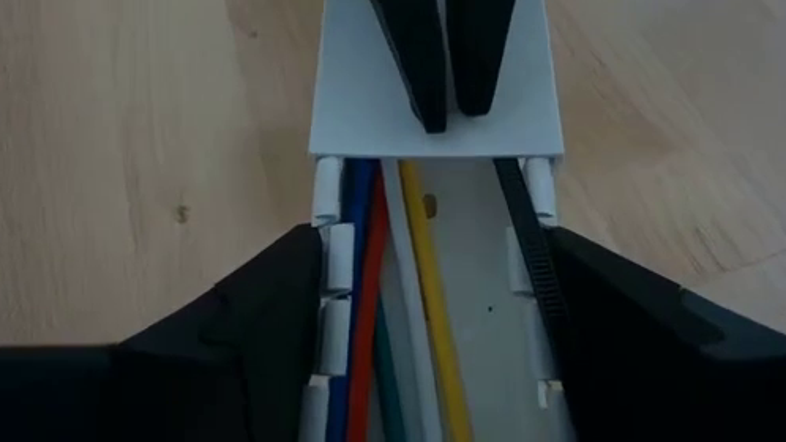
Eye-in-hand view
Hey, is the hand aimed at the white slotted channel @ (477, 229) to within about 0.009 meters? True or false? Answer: false
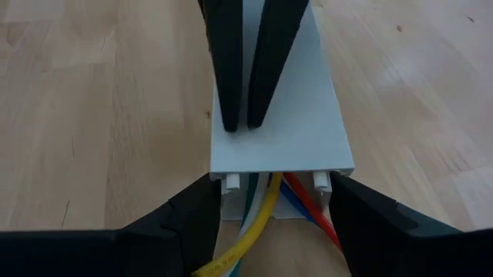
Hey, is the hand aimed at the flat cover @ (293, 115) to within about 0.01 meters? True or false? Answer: false
